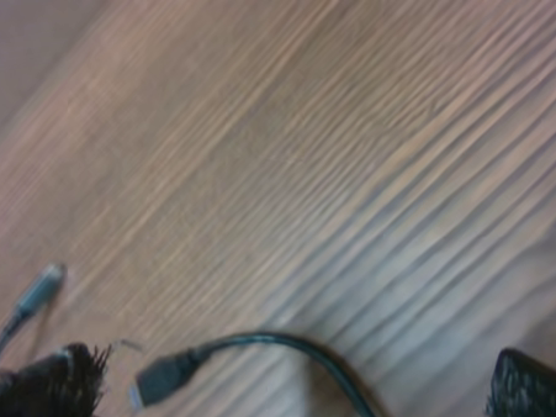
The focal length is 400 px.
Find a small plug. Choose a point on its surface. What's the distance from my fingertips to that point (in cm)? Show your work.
Where the fingertips would meet: at (300, 367), depth ~ 9.5 cm
Small plug: at (165, 375), depth ~ 19.0 cm
Ahead = object depth - fingertip depth = 19.0 - 9.5 = 9.5 cm
Right of the fingertips ~ -6.4 cm
Down from the fingertips ~ 3.9 cm
Total distance = sqrt(ahead**2 + right**2 + down**2) = sqrt(9.5**2 + (-6.4)**2 + 3.9**2) = 12.1 cm
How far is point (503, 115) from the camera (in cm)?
15.7
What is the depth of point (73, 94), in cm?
28.0
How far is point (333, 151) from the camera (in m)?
0.185
